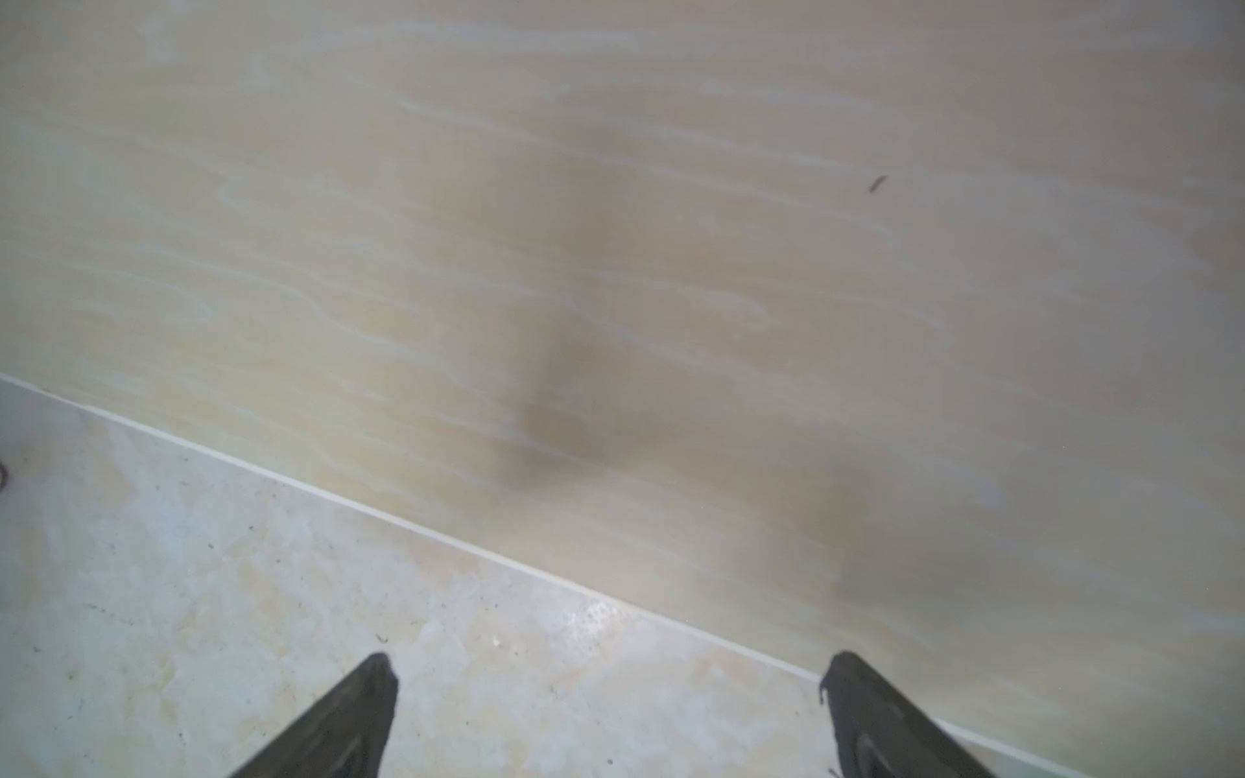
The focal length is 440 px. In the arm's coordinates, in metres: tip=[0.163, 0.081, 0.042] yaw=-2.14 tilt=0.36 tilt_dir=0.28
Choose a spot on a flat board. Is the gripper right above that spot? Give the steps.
Flat board: at (607, 235)
Where the gripper would land: (648, 573)
Offset right in the picture ≈ -0.012 m
Offset up in the picture ≈ 0.086 m
Picture right, in the arm's axes = (cos(yaw), sin(yaw)) = (cos(-2.14), sin(-2.14)) = (-0.539, -0.842)
Picture up, in the arm's axes = (-sin(yaw), cos(yaw)) = (0.842, -0.539)
Move = offset right × picture right + offset up × picture up = -0.012 × (-0.539, -0.842) + 0.086 × (0.842, -0.539) = (0.079, -0.036) m
Target = tip + move = (0.163, 0.081) + (0.079, -0.036) = (0.242, 0.045) m
Distance to move = √(0.079² + (-0.036)²) = 0.087 m
Lined up (within 0.02 m)? 0.087 ≥ 0.02, so no
